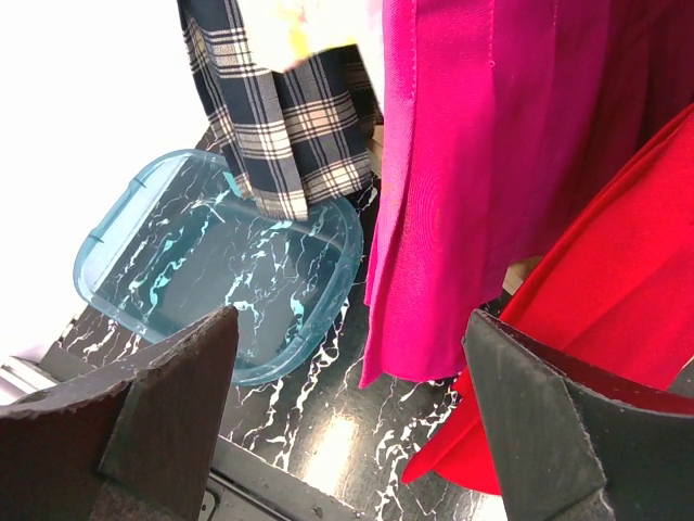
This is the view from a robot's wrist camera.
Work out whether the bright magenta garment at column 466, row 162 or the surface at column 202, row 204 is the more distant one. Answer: The surface at column 202, row 204.
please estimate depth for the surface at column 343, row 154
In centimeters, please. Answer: Around 40.8 cm.
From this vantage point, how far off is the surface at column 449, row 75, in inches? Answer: 7.1 in or so.
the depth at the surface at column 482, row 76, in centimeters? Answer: 18.8 cm.
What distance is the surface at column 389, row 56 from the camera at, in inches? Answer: About 6.6 in from the camera.
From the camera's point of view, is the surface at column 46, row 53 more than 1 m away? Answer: no
